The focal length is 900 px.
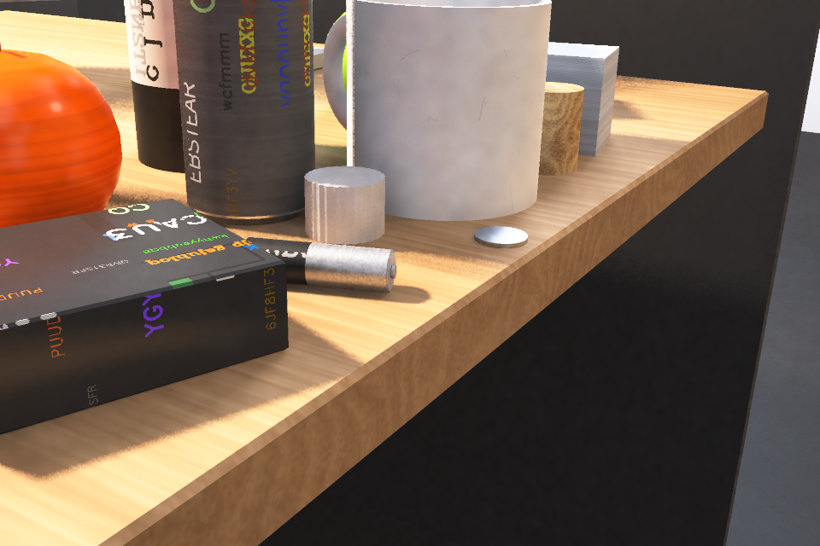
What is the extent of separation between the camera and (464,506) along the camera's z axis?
3.662 feet

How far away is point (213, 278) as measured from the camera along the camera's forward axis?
0.235 m

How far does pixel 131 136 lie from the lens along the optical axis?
498 mm

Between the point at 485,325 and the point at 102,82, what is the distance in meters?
0.452

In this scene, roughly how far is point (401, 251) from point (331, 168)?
0.049m

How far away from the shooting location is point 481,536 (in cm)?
111.6

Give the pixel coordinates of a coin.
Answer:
[500,237]

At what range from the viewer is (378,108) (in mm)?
364

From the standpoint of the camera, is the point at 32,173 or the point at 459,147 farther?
the point at 459,147

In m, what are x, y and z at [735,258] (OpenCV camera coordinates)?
(0.305, -0.014, 0.847)

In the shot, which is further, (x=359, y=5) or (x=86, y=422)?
(x=359, y=5)

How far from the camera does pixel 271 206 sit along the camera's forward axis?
35.6 centimetres

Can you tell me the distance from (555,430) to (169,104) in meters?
0.700

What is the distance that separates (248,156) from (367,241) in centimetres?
5.6

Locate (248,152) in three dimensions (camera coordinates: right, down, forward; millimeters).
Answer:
(-62, -46, 345)

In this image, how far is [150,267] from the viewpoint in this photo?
0.240 m

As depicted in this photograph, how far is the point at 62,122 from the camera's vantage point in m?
0.300

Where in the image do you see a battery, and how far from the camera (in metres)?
(333, 264), 0.293 metres

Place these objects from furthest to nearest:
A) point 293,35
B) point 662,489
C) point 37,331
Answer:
point 662,489, point 293,35, point 37,331
